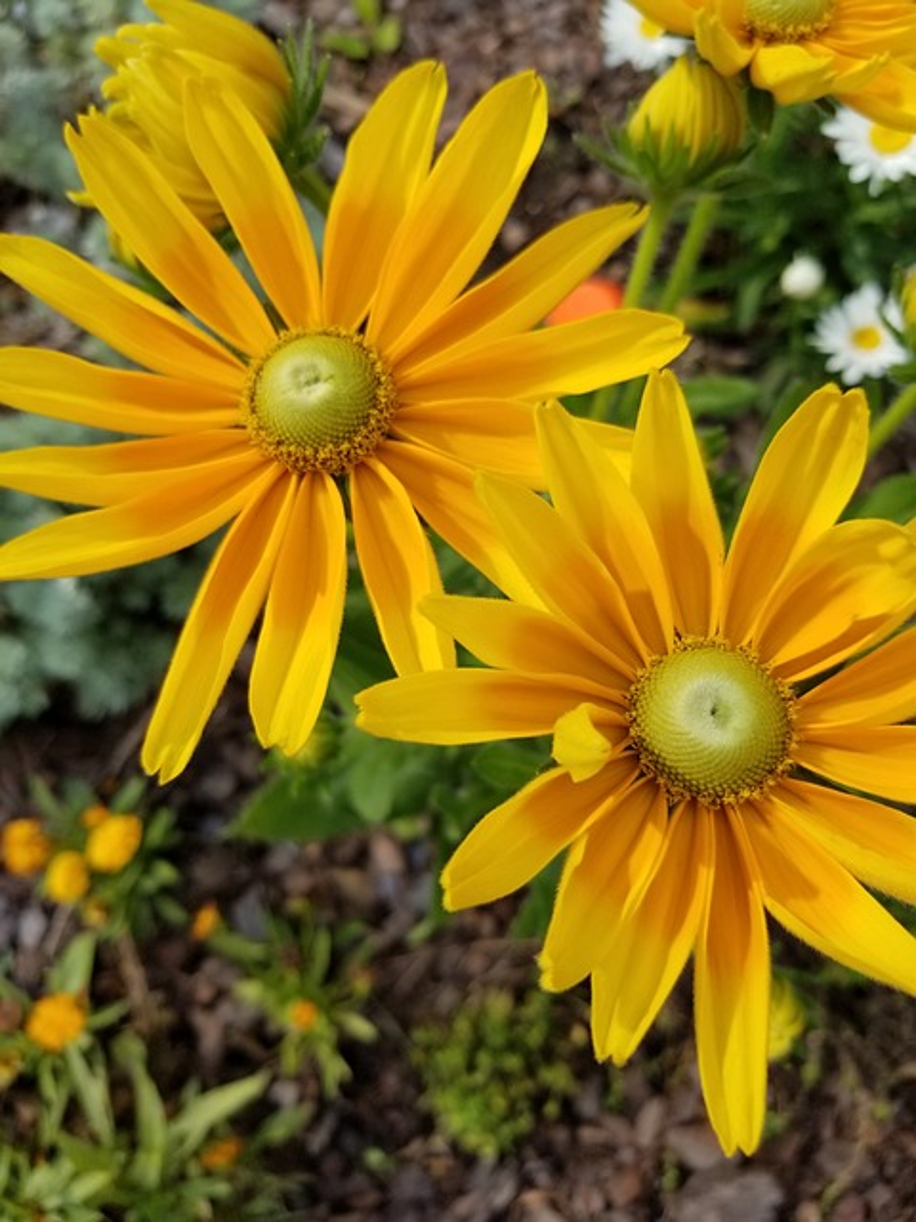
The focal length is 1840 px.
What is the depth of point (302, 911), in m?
0.415
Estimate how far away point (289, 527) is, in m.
0.269
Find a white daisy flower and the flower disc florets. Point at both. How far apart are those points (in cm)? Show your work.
White daisy flower: pixel (861, 335), depth ≈ 42.3 cm
Flower disc florets: pixel (710, 722), depth ≈ 24.8 cm
Gap in the image plane ≈ 9.8 cm
Depth gap = 42.3 − 24.8 = 17.5 cm
Straight-line distance = √(gap in the image plane² + depth gap²) = √(9.8² + 17.5²) = 20.1 cm
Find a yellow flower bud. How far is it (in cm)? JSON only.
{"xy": [686, 126], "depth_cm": 28.1}
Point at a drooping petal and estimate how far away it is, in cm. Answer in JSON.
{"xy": [733, 993], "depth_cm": 24.8}
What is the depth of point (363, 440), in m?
0.274
